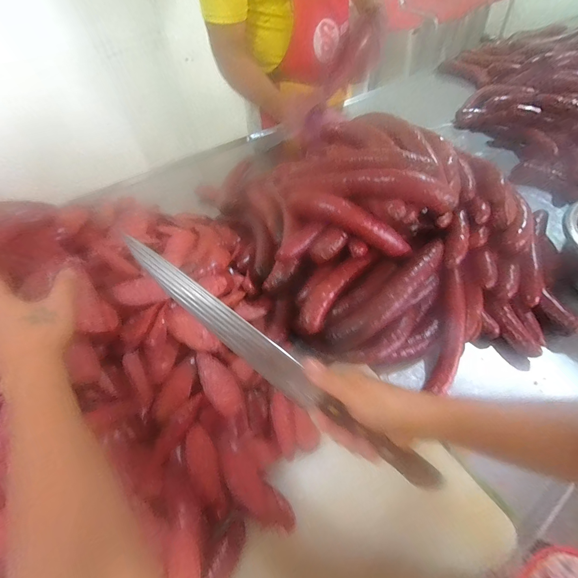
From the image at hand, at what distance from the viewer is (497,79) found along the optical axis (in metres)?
1.154

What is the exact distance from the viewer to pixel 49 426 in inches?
9.59

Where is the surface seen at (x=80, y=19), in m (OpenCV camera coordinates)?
(-1.129, -1.461, 1.588)

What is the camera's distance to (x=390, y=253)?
47.1 cm

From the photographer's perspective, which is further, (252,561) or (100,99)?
(100,99)

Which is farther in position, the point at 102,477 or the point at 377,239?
the point at 377,239

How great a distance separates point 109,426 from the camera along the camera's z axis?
34.4 cm

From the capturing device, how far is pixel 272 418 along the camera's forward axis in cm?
40.1

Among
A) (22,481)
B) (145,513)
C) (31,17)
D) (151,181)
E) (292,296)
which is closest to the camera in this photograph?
(22,481)

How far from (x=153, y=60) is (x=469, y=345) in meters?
2.240

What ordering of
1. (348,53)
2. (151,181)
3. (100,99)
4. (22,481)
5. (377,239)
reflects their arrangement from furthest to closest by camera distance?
(100,99), (151,181), (348,53), (377,239), (22,481)

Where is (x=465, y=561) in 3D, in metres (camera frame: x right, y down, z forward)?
(0.194, 0.300, 0.322)

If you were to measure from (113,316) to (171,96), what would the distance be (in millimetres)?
2095

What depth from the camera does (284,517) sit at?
363mm

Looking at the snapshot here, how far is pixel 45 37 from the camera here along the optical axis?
1.619 m

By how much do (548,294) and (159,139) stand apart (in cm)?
235.8

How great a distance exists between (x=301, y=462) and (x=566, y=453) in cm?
27.6

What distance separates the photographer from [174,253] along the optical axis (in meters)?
0.482

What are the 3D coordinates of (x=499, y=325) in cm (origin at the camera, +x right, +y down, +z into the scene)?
(37.1, 6.5, 51.5)

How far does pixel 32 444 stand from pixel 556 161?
4.086 feet

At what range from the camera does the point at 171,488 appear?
1.132 ft

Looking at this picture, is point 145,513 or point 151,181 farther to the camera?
point 151,181

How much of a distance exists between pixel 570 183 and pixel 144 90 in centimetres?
223.2
